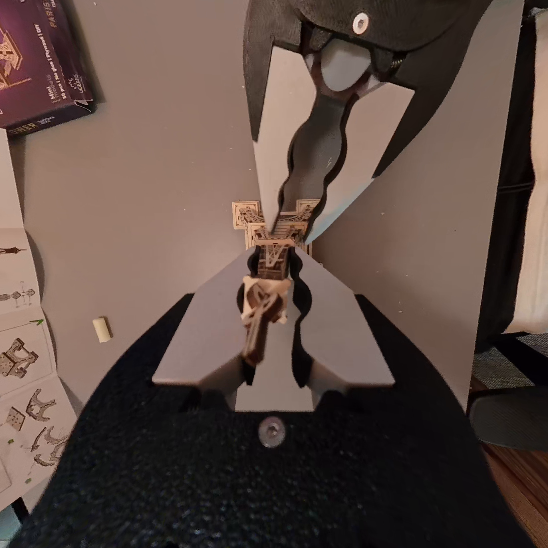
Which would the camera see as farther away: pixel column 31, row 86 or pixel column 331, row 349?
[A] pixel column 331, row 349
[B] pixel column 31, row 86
B
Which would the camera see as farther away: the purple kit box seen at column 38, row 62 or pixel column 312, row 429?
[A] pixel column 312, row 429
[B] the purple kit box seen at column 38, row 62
B
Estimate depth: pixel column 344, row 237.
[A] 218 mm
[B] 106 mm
A
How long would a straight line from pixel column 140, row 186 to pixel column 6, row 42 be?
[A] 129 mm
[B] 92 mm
A
